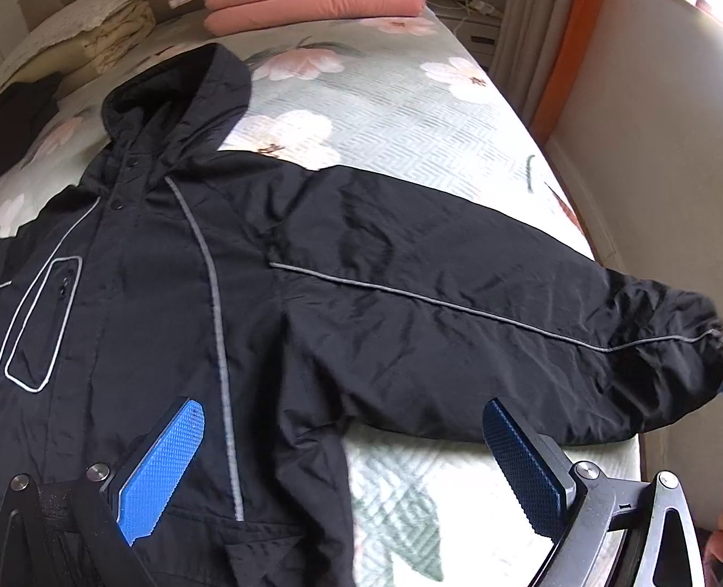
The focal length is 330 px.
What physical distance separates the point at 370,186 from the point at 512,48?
4.156 feet

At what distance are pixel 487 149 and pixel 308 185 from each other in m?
0.24

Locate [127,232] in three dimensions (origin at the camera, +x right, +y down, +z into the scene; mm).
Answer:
(-254, -68, 295)

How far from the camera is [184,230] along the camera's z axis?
0.29 metres

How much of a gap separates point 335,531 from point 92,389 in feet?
0.79

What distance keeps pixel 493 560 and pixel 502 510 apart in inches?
1.72

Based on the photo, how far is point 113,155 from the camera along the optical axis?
33.5cm

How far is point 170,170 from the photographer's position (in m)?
0.32

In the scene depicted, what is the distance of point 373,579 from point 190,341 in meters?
0.23

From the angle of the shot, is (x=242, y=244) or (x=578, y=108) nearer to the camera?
(x=242, y=244)

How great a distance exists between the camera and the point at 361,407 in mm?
200

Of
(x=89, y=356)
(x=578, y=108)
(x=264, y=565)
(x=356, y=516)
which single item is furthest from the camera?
(x=578, y=108)

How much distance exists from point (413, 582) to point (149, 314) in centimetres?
30.8

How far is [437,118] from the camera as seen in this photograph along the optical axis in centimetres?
41.1

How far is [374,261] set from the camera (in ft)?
0.88

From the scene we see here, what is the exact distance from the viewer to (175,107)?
402 mm

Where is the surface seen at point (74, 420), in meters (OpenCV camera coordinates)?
(-0.257, 0.113, 0.201)

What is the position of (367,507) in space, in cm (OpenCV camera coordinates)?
(0.6, 14.9, 20.0)

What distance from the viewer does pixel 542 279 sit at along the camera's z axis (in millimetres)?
271

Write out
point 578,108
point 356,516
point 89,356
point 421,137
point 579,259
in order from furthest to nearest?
point 578,108 → point 421,137 → point 579,259 → point 89,356 → point 356,516

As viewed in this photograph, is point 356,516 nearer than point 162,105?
Yes

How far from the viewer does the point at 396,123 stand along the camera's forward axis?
1.322ft

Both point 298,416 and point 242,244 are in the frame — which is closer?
point 298,416
